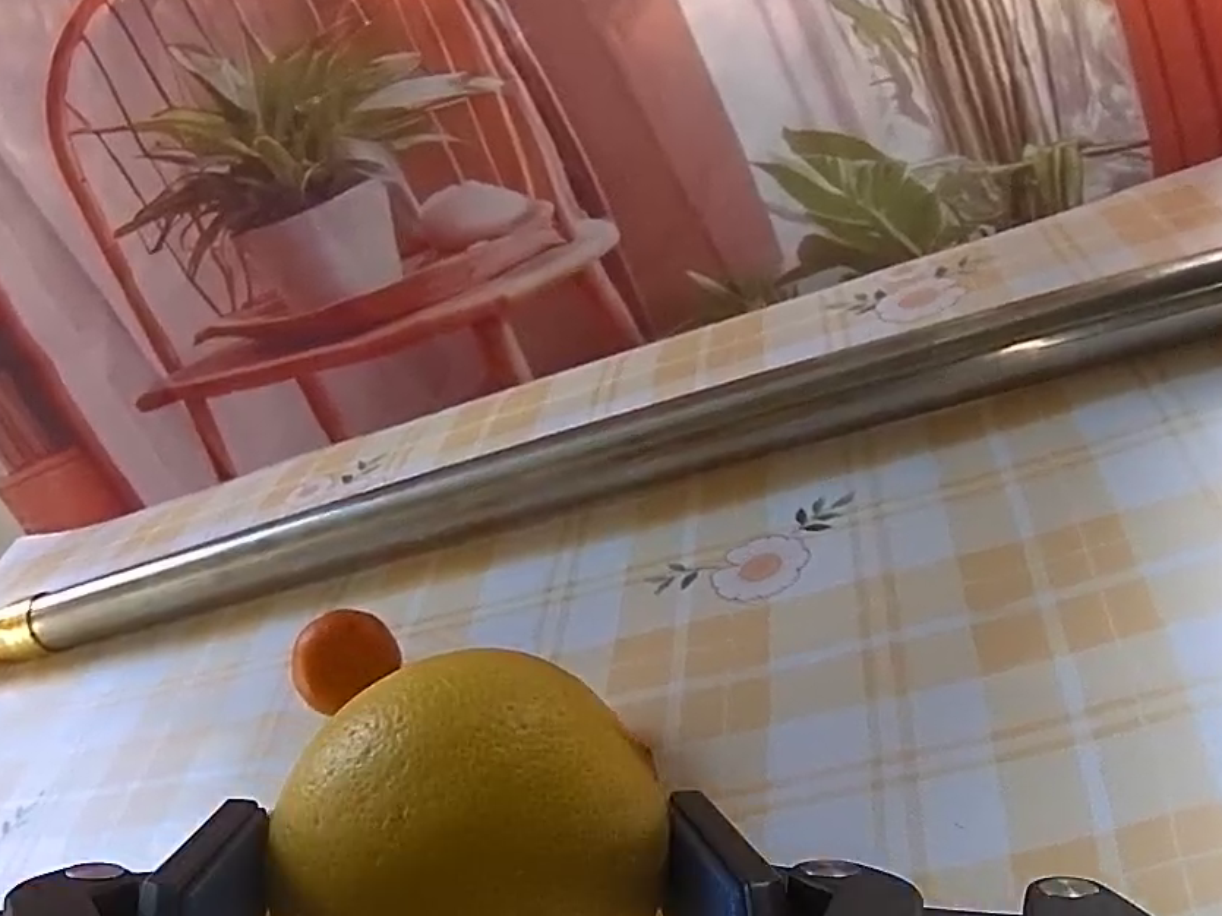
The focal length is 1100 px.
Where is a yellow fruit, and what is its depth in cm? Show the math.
Location: (469, 831)
Endpoints: (268, 844), (665, 844)
Span in pixels = 665 - 268 = 397 px
Real span: about 4.7 cm
Distance = focal length * real span / span in pixels = 1100 * 4.7 / 397 = 13.0 cm
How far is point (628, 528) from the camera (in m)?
0.374
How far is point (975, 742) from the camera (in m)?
0.235
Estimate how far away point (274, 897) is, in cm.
12.8
